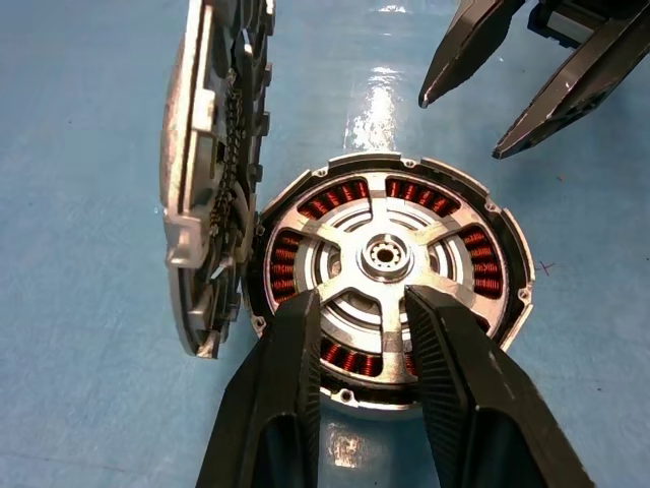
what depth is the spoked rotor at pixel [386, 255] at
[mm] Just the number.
127
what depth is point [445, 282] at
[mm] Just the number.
120
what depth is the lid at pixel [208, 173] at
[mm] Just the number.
71
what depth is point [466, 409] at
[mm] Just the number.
64
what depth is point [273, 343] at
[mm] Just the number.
76
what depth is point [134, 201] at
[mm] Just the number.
189
